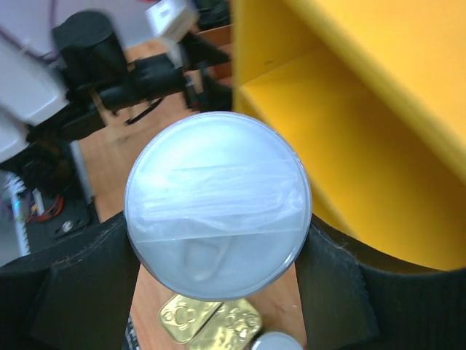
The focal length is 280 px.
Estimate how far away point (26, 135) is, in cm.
34.3
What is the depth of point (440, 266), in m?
0.252
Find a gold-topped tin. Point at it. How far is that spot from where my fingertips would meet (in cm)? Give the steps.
Where the fingertips would meet: pixel (218, 210), depth ≈ 14.9 cm
Gold-topped tin: pixel (183, 315), depth ≈ 37.5 cm
Forward = object depth − fingertip depth = 37.5 − 14.9 = 22.6 cm
Right of the fingertips ≈ -5.6 cm
Down from the fingertips ≈ 17.0 cm
Straight-line distance = √(forward² + right² + down²) = √(22.6² + (-5.6)² + 17.0²) = 28.8 cm
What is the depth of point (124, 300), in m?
0.114
